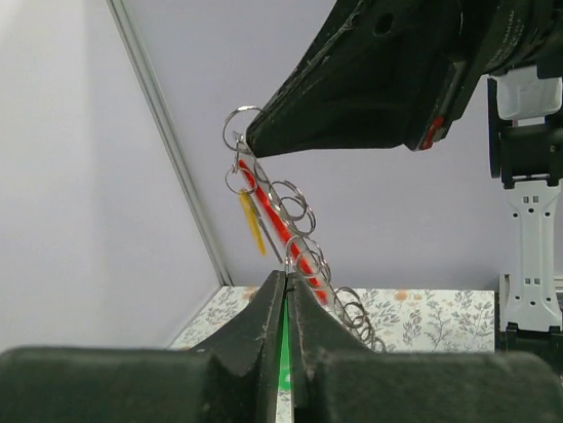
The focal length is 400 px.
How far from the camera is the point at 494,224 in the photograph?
2.648ft

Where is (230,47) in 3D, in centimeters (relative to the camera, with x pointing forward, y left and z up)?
(86.9, 10.9, 34.9)

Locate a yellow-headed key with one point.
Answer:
[253, 225]

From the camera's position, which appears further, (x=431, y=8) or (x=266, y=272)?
(x=266, y=272)

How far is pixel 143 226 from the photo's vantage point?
3.113 ft

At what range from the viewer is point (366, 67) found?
0.182 meters

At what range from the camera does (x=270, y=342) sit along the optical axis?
0.275ft

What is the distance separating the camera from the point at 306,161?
3.016 ft

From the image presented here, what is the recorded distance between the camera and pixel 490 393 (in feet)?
0.104

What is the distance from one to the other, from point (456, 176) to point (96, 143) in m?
0.751

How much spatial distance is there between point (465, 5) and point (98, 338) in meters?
0.872

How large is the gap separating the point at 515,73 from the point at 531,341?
1.107 ft

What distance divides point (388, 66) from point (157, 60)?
884mm

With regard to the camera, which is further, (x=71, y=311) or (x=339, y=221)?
(x=339, y=221)

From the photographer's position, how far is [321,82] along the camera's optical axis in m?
0.178

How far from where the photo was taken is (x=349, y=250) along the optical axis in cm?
97.4

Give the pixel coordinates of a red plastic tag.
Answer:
(271, 209)

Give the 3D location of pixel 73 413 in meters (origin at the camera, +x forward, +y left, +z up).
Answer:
(0.031, 0.017, -0.016)

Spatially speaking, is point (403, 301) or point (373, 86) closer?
point (373, 86)
